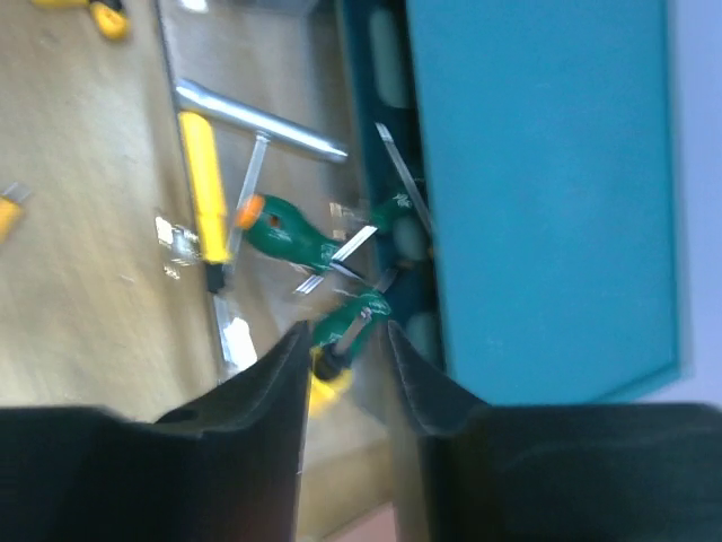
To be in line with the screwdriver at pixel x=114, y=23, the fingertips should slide 6.3 inches left.
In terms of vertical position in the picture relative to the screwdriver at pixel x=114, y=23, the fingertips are further down.
